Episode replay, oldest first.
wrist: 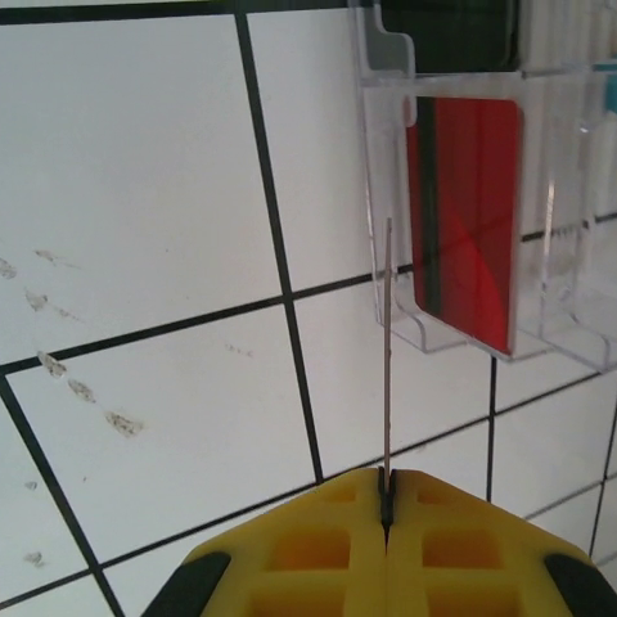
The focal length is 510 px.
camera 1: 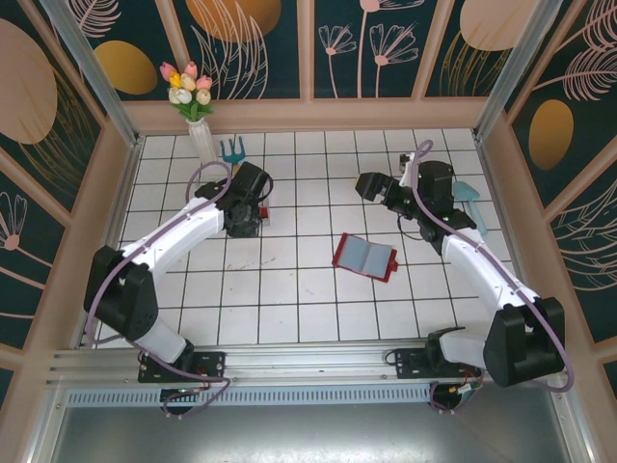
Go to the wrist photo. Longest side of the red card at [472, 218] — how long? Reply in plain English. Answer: 8 cm.
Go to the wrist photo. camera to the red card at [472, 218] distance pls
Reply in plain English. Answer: Maybe 18 cm.
